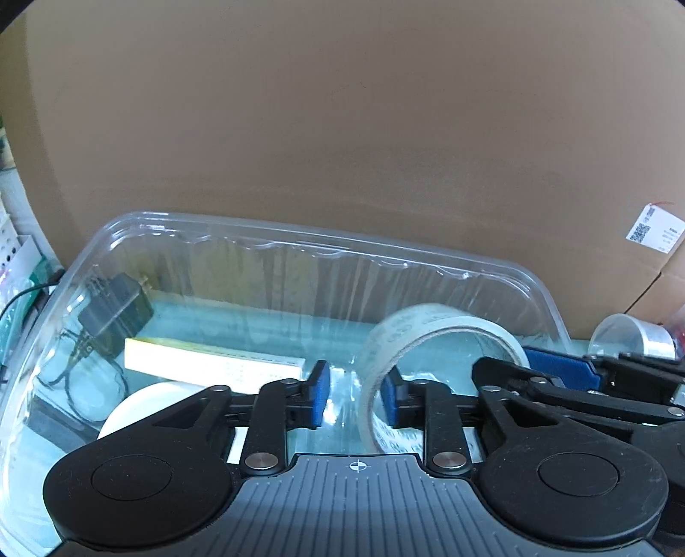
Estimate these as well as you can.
### Which object has the greater depth, the yellow-edged white box at 214,364 or the black power adapter at 116,306?
black power adapter

### farther from camera: the spot at 543,309 or the cardboard wall at 343,129?
spot at 543,309

### What's the depth of the spot at 546,222 in this frame? Use centimeters. Leave out the unit.
20

### the depth at the spot at 410,61? Use centimeters. Leave out the unit.
13

### Length of the straight line joining the yellow-edged white box at 214,364 and the black power adapter at 116,306? Use centimeters. Leave out the unit.
12

### How far off is the spot at 174,82 from whoever took this picture? Use centimeters. Leave out the unit.
13

### The spot at 501,541 further away than the spot at 469,154?
No.

